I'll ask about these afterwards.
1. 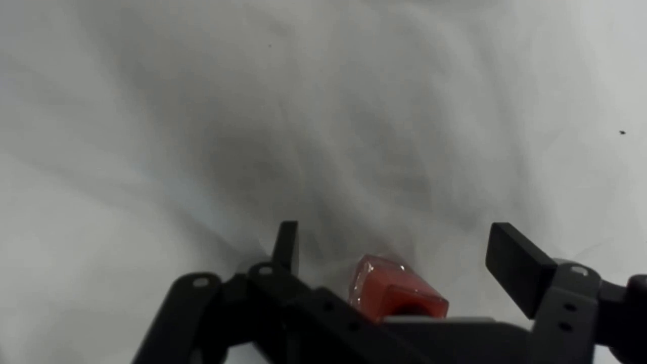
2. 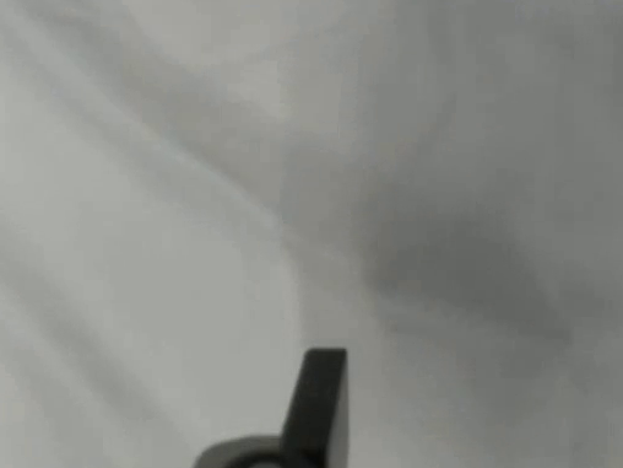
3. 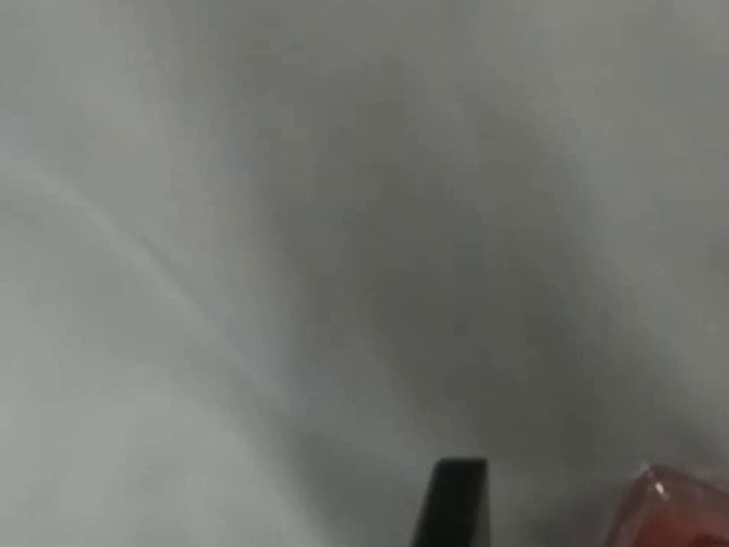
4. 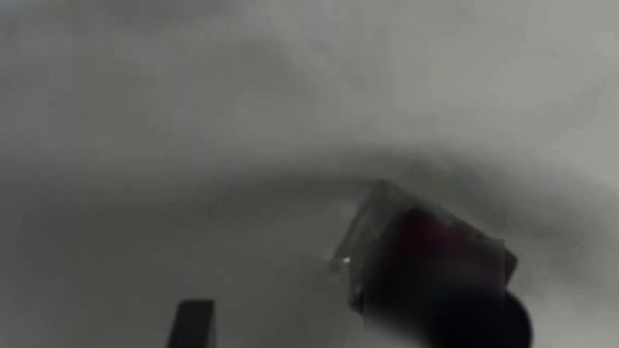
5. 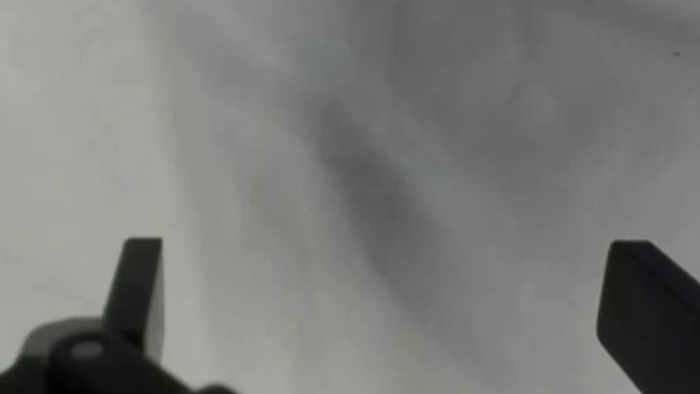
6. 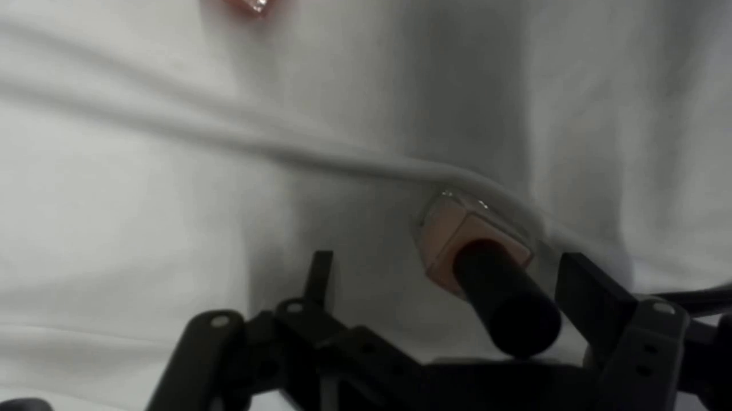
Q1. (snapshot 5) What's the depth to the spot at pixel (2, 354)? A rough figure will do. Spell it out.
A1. ten inches

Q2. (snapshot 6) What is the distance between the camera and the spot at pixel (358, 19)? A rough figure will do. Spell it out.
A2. six inches

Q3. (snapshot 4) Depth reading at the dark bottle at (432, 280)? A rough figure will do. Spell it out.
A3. five inches

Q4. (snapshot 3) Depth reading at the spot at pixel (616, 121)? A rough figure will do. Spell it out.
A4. seven inches

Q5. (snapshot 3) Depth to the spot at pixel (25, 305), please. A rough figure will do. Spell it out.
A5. eight inches

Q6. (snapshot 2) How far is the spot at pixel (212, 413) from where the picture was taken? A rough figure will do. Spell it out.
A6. nine inches

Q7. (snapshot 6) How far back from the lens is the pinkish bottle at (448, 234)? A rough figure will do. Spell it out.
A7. six inches

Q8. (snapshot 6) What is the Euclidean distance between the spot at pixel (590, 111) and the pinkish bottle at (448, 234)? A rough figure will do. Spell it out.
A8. three inches

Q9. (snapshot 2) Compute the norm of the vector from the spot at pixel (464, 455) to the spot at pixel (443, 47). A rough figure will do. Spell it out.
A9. four inches

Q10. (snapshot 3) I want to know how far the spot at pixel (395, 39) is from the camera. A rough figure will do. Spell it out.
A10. seven inches

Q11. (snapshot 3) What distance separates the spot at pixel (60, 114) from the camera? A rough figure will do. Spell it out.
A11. eight inches

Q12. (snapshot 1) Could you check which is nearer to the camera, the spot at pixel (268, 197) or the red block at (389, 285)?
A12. the red block at (389, 285)

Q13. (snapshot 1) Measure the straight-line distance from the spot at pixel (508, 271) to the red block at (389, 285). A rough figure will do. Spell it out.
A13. two inches

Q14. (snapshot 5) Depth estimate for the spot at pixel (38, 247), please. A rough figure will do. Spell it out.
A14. nine inches

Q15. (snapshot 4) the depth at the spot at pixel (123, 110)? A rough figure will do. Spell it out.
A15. eight inches

